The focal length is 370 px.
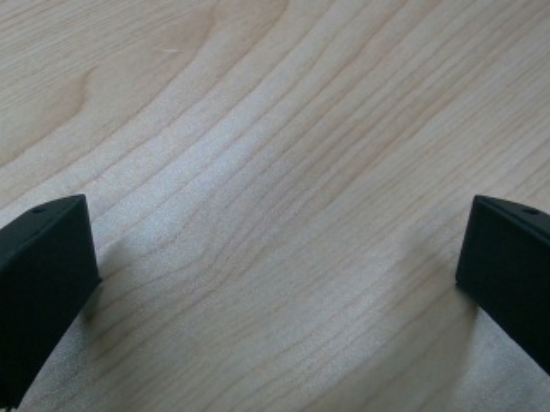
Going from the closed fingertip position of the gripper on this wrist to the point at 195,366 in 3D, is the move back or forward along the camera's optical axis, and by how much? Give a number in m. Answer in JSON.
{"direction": "back", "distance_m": 0.026}

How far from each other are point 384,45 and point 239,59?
0.051 m

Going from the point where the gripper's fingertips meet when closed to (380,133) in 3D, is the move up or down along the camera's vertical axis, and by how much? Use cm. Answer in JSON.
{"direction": "up", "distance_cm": 3.0}

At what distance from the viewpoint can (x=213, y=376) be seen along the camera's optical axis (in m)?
0.087

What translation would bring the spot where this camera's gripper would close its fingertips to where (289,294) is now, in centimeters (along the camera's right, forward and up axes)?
(0.3, -1.8, -1.5)

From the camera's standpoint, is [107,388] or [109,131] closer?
[107,388]

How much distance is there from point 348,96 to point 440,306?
2.70 inches

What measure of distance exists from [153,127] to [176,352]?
0.218 feet

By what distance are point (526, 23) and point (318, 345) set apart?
139 millimetres

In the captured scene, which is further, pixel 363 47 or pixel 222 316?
pixel 363 47

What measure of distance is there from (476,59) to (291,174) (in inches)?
3.18

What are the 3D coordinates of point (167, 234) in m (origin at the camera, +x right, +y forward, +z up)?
(-0.030, 0.100, -0.008)

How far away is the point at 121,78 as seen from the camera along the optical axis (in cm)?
12.0

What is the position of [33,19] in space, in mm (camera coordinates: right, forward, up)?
(-88, 129, 68)

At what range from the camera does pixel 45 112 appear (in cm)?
11.3

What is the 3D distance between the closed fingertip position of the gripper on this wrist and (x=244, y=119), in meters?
0.036

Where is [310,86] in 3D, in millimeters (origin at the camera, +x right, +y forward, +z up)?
(11, 124, 39)

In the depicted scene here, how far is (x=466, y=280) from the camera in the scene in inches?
3.77

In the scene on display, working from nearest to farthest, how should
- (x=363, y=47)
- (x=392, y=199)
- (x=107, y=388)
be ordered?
(x=107, y=388)
(x=392, y=199)
(x=363, y=47)

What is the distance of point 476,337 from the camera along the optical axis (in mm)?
96

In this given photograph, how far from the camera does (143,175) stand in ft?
0.350

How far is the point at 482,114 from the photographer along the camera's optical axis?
0.124 m

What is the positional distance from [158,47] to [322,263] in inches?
3.63

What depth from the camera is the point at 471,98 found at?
4.99 inches

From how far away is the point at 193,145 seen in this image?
0.112m

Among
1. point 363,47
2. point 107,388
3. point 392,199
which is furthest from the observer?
point 363,47
